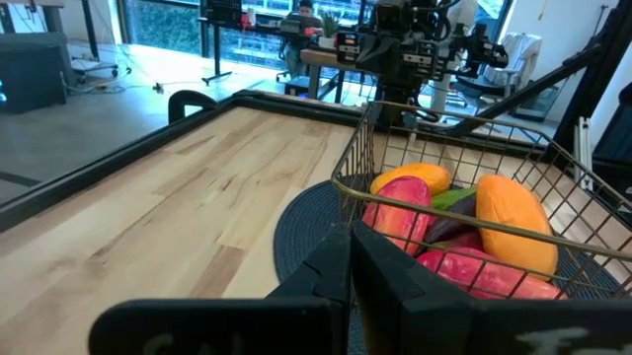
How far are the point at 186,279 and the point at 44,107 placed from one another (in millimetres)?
3629

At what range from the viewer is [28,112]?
2739 millimetres

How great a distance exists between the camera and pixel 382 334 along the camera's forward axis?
0.07 metres

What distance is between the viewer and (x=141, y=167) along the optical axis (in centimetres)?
45.4

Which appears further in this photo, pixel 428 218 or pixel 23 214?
pixel 23 214

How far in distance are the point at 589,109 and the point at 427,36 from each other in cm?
37.0

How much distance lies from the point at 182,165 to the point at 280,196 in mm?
164

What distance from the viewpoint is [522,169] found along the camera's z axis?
2.098 ft

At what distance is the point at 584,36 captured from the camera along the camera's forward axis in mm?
3368

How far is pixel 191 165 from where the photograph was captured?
0.48m

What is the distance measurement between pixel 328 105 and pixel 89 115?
295.5 cm

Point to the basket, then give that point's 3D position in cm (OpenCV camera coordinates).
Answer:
[444,197], at (16.0, 2.2, 40.6)

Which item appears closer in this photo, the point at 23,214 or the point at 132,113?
the point at 23,214

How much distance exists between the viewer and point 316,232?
0.37 metres

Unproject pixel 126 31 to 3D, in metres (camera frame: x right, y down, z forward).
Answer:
(-2.766, -2.156, 4.546)

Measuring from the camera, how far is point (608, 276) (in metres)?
0.36

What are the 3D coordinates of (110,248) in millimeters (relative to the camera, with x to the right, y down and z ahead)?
(-202, 66, 305)

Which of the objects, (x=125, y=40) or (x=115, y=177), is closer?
(x=115, y=177)
